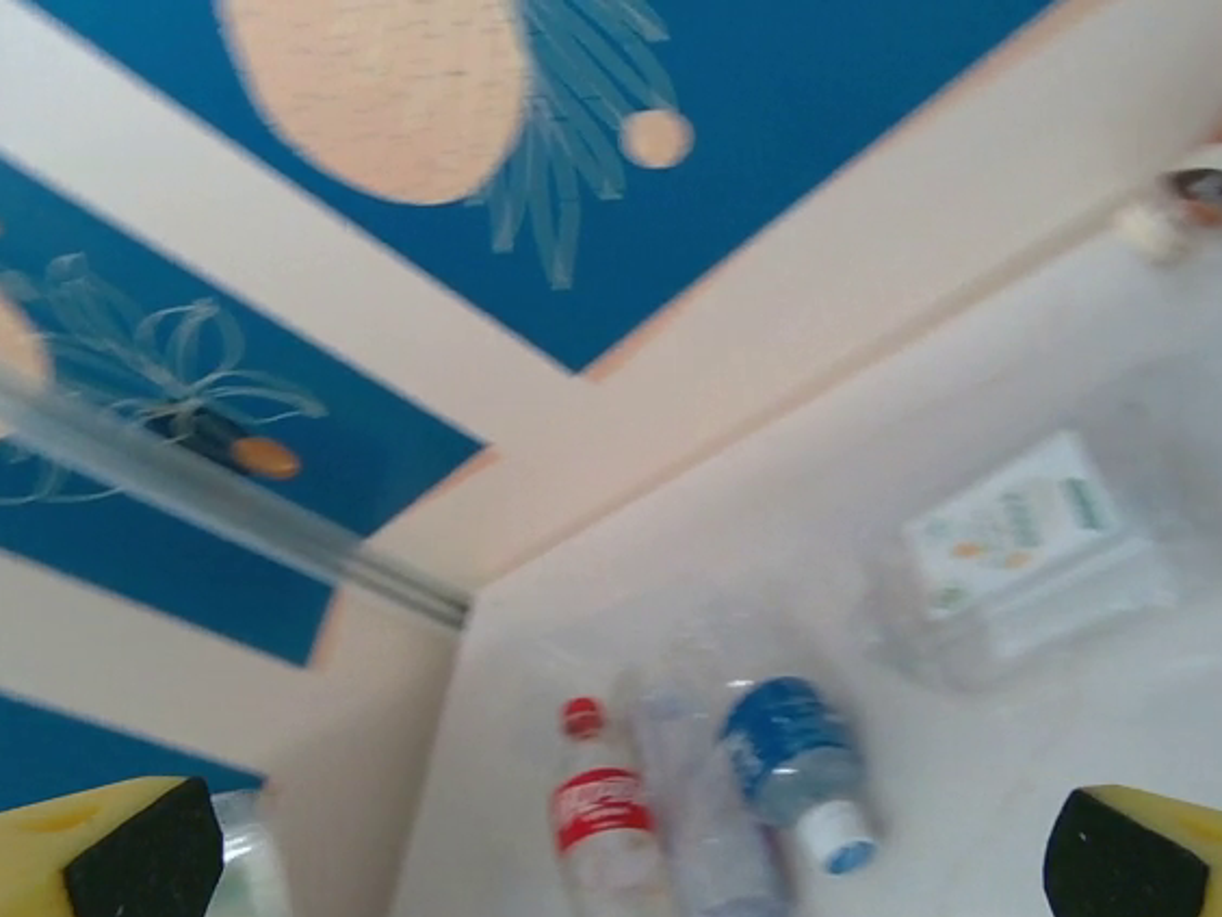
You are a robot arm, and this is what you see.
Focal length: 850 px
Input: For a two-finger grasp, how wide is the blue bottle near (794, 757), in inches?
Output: It's about 2.4 in across.
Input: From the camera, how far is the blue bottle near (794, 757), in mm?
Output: Its depth is about 406 mm.
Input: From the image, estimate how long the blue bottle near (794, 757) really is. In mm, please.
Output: It's 98 mm long.
